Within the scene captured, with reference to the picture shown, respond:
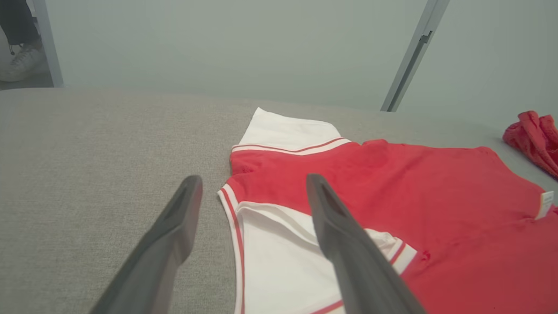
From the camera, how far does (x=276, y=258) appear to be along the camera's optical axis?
198 mm

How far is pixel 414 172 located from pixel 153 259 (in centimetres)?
34.6

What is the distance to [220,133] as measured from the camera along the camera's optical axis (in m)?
0.339

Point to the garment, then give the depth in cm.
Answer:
[452,210], 29.5 cm

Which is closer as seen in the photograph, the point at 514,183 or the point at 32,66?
the point at 514,183

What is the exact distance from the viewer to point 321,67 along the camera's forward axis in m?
0.792

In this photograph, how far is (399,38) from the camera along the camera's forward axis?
786 mm

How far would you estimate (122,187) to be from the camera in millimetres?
232

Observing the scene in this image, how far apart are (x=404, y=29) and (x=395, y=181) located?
0.645m

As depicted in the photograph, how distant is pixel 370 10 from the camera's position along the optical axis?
725mm

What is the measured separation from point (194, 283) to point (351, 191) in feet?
0.578

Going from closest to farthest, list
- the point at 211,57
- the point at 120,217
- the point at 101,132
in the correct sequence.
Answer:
1. the point at 120,217
2. the point at 101,132
3. the point at 211,57

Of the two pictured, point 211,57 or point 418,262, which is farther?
point 211,57

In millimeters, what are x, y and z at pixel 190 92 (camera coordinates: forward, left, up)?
(755, 257, 190)

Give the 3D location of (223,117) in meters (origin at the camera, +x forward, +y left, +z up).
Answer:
(0.383, 0.081, 0.058)

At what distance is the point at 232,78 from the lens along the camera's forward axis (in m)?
0.758

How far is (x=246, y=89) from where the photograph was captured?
0.787 m

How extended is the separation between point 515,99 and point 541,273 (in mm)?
1034
